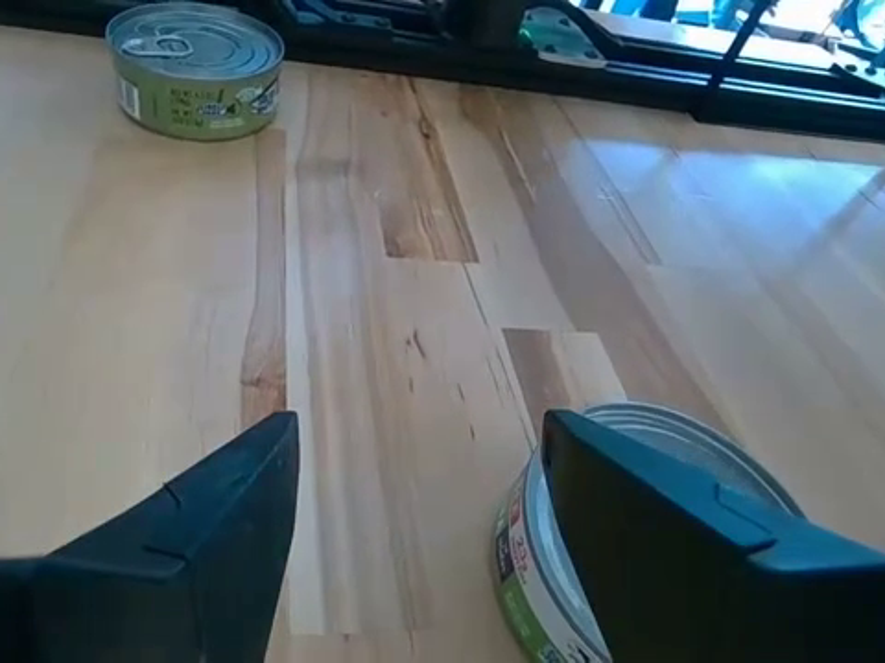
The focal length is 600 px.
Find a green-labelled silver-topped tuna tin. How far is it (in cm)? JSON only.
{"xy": [196, 52], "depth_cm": 30.2}
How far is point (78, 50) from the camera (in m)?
0.35
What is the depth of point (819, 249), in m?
0.34
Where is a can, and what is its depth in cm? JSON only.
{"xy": [548, 614], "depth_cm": 14.8}
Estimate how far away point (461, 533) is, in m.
0.18
